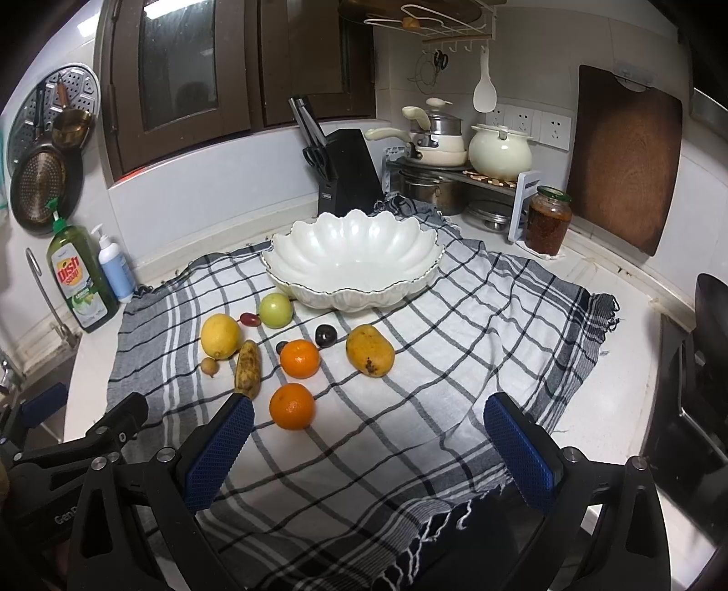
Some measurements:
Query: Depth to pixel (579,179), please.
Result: 46.1 centimetres
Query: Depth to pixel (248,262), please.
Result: 53.5 centimetres
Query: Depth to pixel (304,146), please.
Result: 60.7 centimetres
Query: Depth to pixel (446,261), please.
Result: 50.6 centimetres
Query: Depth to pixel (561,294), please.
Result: 42.0 centimetres
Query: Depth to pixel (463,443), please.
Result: 24.9 centimetres
